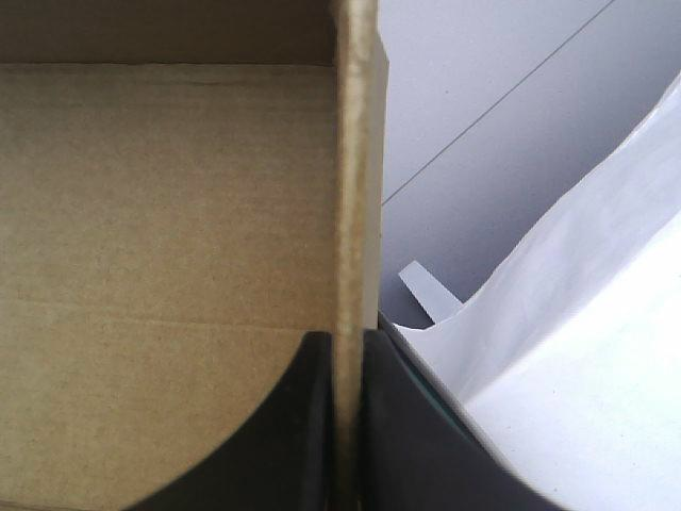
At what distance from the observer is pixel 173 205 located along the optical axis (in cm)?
18.8

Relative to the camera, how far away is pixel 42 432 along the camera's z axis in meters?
0.201

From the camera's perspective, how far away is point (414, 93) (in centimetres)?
83.2

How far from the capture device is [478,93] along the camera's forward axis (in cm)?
82.4

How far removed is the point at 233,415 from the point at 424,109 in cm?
71.6

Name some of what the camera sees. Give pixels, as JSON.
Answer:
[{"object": "tray wall", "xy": [356, 160]}]

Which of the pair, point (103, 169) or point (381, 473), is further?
point (103, 169)

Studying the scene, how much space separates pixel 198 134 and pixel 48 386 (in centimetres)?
11.1

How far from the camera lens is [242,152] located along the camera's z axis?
0.591 ft

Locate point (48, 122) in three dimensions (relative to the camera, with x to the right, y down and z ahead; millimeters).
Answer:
(-105, -39, 191)

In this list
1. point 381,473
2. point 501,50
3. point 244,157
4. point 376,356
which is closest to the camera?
point 381,473

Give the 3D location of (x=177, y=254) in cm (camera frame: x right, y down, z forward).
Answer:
(-5.8, 0.9, 18.9)

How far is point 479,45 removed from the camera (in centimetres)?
81.5

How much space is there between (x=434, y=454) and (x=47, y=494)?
0.192m

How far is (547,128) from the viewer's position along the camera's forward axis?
2.691ft

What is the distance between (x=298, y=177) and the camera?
0.179 m

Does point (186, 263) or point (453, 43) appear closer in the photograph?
point (186, 263)

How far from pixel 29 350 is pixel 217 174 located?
10.0 centimetres
